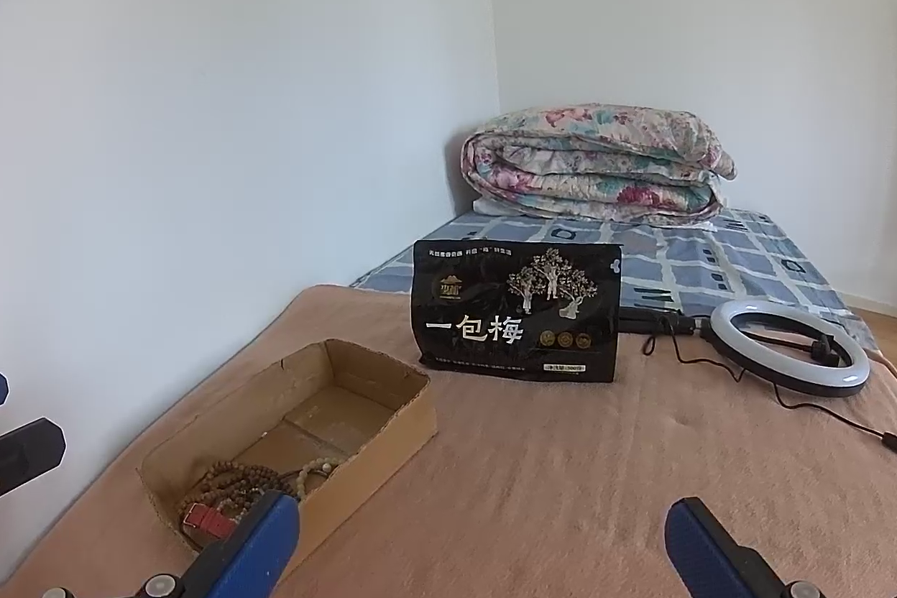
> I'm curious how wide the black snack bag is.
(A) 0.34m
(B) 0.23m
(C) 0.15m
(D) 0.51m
(C)
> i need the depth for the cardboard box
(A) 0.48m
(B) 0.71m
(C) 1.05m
(A)
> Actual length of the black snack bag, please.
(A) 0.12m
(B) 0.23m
(B)
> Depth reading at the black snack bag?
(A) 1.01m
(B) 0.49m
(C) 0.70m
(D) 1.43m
(B)
